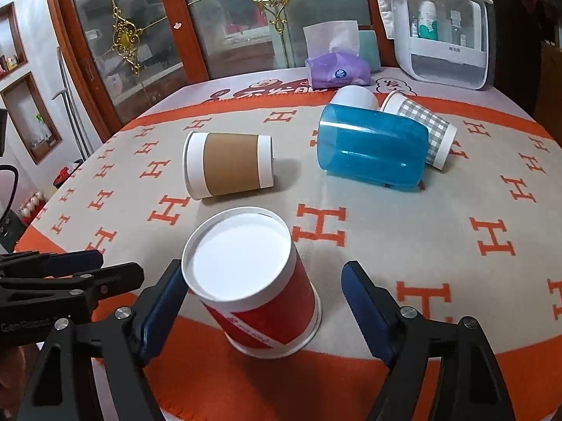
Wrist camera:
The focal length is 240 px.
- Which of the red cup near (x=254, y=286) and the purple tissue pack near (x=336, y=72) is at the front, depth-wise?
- That would be the red cup.
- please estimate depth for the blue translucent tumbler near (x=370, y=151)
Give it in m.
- 0.200 metres or so.
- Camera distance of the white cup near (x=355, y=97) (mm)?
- 272 millimetres, roughly.
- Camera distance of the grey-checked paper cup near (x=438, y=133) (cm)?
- About 19.1 centimetres from the camera.
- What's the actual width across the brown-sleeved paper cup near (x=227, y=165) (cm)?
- Just about 8.8 centimetres.
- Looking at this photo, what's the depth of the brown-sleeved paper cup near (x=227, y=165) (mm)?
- Around 223 millimetres.
